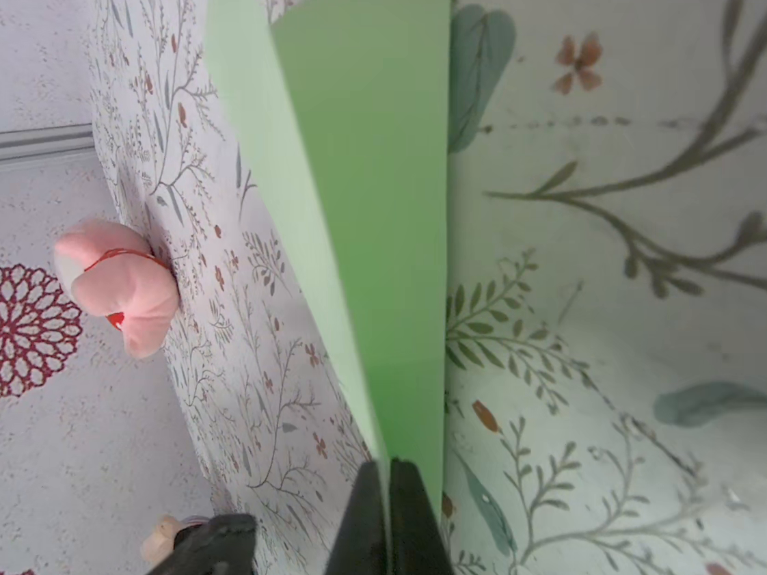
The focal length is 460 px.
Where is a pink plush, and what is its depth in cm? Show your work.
Position in the image: (117, 282)
Opposite edges: (69, 231), (169, 327)
Apparent size = √((169 − 69)² + (327 − 231)²) = 139 px
True size ≈ 12.5 cm
Depth = focal length × true size / apparent size = 460 × 12.5 / 139 = 41.4 cm
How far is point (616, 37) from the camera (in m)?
0.08
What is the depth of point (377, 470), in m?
0.09
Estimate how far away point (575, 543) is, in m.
0.12
